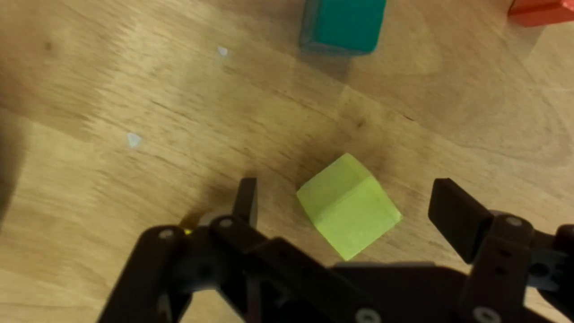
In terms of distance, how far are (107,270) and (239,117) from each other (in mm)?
104

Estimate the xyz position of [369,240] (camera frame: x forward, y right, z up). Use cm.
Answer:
(14.7, 3.6, -3.4)

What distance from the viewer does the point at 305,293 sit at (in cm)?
7.6

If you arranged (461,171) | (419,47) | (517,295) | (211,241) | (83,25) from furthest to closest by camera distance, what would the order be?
(461,171) > (419,47) > (83,25) > (211,241) > (517,295)

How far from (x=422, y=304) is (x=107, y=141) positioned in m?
0.144

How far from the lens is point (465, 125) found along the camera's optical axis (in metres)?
0.173

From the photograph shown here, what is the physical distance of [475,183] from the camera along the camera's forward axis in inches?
7.21

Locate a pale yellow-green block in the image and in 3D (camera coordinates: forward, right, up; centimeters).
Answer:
[354,212], at (14.3, 2.9, -2.1)

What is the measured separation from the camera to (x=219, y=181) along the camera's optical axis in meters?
0.164

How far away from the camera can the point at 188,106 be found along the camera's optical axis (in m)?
0.153

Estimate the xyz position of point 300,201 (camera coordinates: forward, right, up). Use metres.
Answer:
(0.162, 0.006, -0.019)

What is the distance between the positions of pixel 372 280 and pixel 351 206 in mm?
55

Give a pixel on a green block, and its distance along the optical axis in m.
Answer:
(350, 24), 0.119 m

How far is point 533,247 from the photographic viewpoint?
11.0cm

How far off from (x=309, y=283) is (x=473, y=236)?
0.271ft

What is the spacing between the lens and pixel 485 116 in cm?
17.4

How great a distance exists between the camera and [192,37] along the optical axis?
146mm

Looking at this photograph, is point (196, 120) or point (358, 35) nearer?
point (358, 35)

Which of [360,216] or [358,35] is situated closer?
[358,35]
